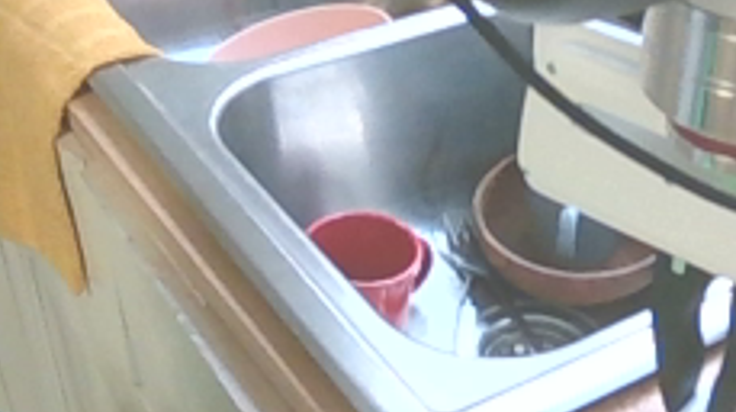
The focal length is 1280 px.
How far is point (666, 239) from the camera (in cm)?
51.7
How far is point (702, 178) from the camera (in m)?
0.492
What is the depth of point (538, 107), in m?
0.533
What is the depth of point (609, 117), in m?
0.513
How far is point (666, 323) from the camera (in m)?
0.548
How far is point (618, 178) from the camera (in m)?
0.520
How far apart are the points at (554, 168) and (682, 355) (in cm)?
9.7
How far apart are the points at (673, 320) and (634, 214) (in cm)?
5.4
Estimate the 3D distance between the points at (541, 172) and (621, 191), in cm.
4.2
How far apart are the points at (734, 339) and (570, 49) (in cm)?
13.6
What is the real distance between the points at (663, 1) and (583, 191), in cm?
16.2
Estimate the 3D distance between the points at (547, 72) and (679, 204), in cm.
7.6
